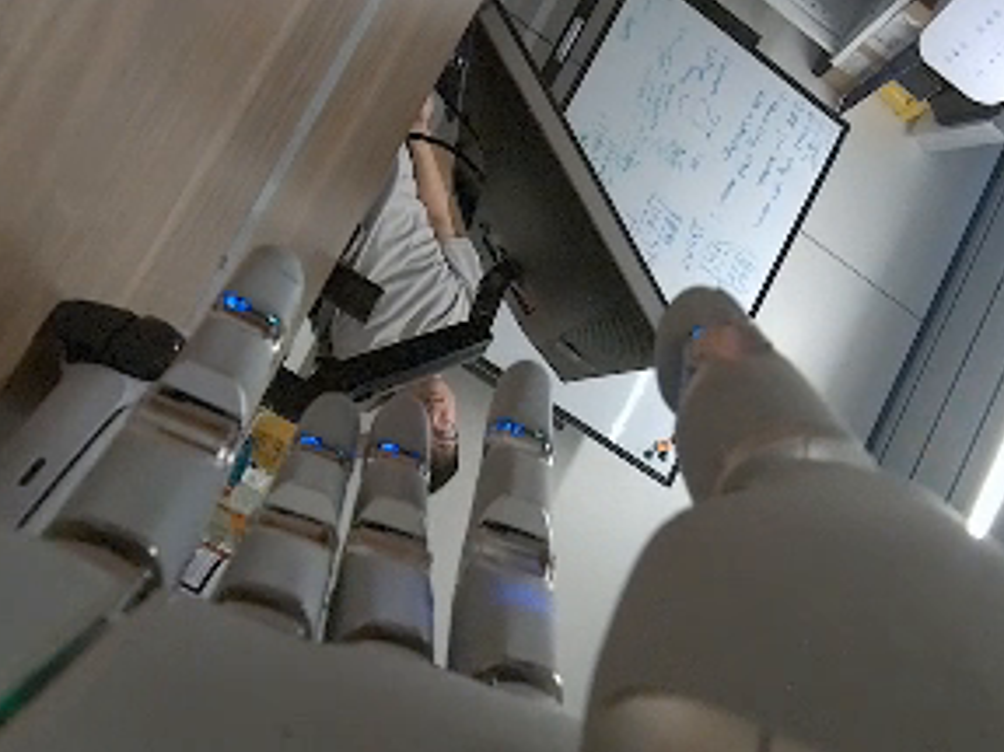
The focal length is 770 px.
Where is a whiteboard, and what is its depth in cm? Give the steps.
Location: (711, 145)
Edges: (574, 89), (801, 212)
Span in pixels = √((801 - 574)² + (212 - 89)²) = 258 px
True span ≈ 74.3 cm
Distance = focal length · true span / span in pixels = 770 · 74.3 / 258 = 221.7 cm
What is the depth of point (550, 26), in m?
2.290
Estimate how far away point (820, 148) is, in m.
2.302
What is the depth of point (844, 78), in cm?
247.4
